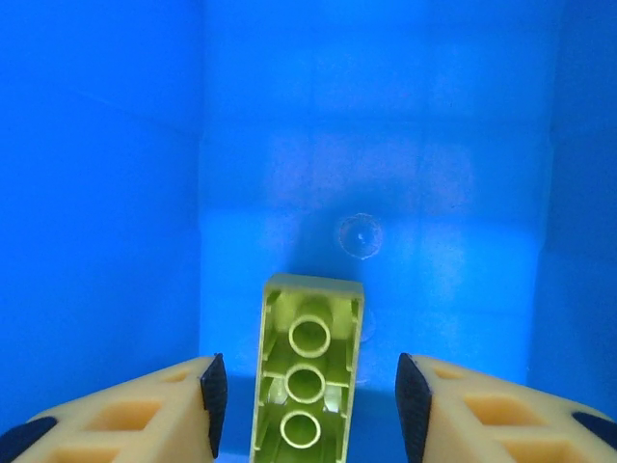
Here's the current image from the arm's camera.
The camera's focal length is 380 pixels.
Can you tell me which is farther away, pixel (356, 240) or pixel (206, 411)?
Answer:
Pixel (356, 240)
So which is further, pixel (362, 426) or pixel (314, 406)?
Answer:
Pixel (362, 426)
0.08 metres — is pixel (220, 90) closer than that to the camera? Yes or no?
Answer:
No
